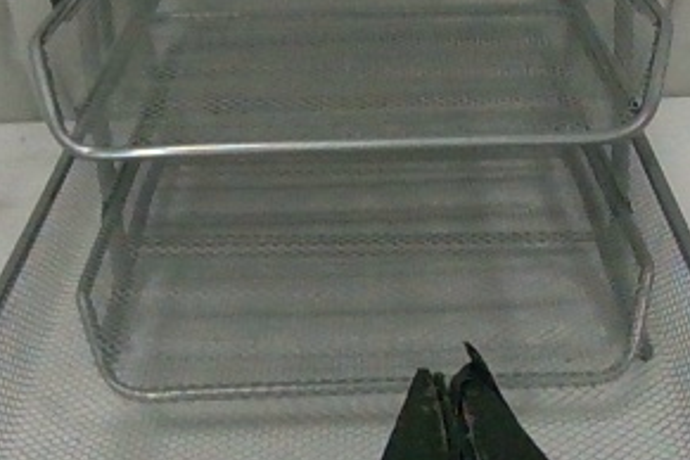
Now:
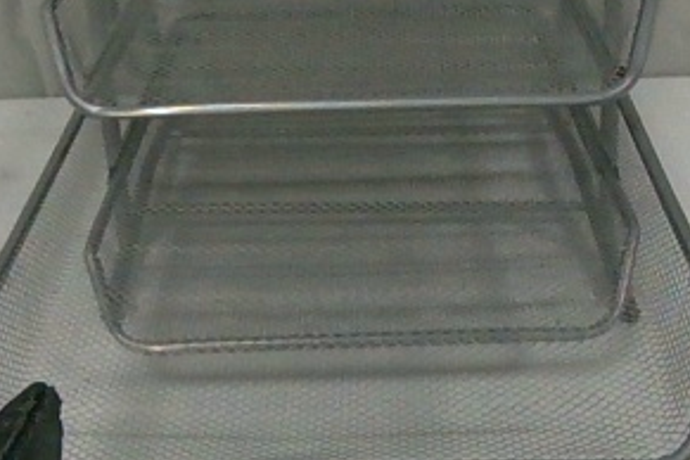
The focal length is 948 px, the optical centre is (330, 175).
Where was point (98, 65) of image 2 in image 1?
[89, 101]
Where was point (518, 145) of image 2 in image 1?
[526, 175]
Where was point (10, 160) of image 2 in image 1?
[4, 188]
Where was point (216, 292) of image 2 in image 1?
[215, 330]
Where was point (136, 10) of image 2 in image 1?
[131, 38]
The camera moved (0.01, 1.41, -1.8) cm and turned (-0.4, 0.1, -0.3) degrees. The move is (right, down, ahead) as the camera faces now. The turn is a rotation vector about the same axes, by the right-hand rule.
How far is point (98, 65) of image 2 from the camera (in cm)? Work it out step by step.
In image 1: (89, 101)
Lens distortion: small
Corrected for the turn = (89, 101) rotated by (0.4, -0.1, 0.3) degrees = (88, 93)
Parallax in y = 93 - 65 = 28 px
Pixels from centre = 93 - 175 = -82 px
Depth = (focal length × move down - pixels from centre × move ahead) / parallax = (948 × 1.41 - (-82) × (-1.8)) / 28 = (1336.68 - 147.6) / 28 = 1189.08 / 28 = 42.5 cm
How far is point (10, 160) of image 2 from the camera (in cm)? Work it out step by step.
In image 1: (4, 188)
Lens distortion: small
Corrected for the turn = (4, 188) rotated by (0.4, -0.1, 0.3) degrees = (2, 180)
Parallax in y = 180 - 160 = 20 px
Pixels from centre = 180 - 175 = 5 px
Depth = (focal length × move down - pixels from centre × move ahead) / parallax = (948 × 1.41 - 5 × (-1.8)) / 20 = (1336.68 - (-9)) / 20 = 1345.68 / 20 = 67.3 cm
